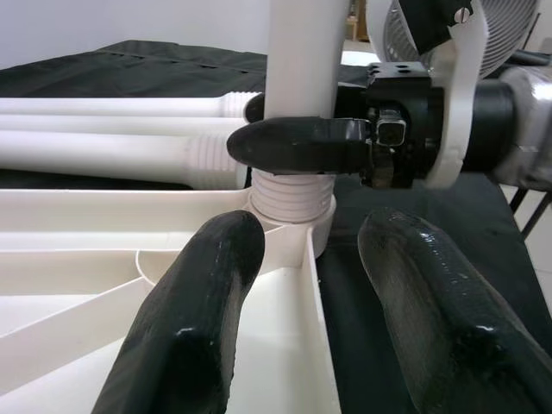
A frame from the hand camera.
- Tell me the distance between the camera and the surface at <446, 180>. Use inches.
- 6.7 inches
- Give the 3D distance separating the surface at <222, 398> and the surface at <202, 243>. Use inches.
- 1.2 inches
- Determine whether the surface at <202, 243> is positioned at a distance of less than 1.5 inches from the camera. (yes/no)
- no
